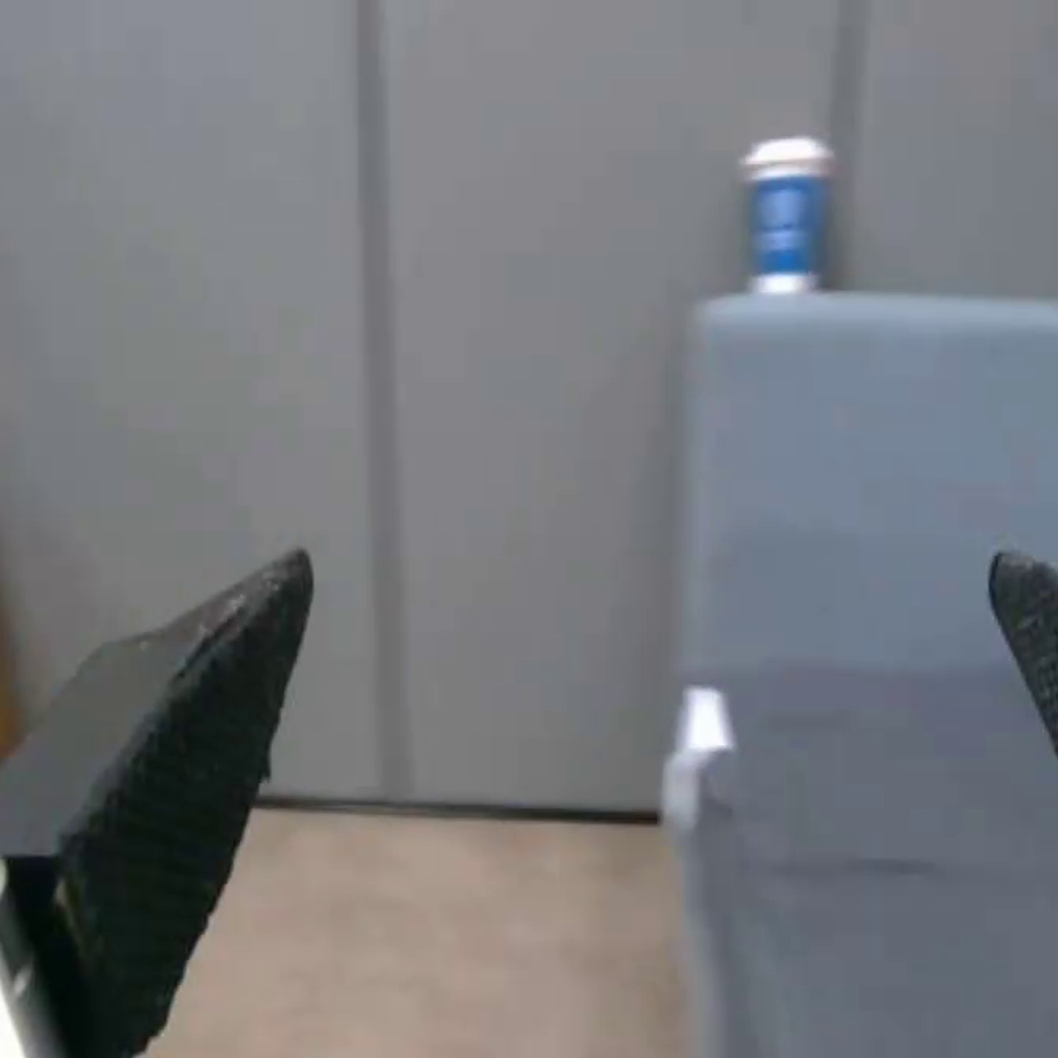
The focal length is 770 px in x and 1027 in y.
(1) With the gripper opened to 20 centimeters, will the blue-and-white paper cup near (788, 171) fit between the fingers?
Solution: Yep.
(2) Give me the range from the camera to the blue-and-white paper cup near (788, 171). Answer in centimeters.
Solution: 84.6 centimeters.
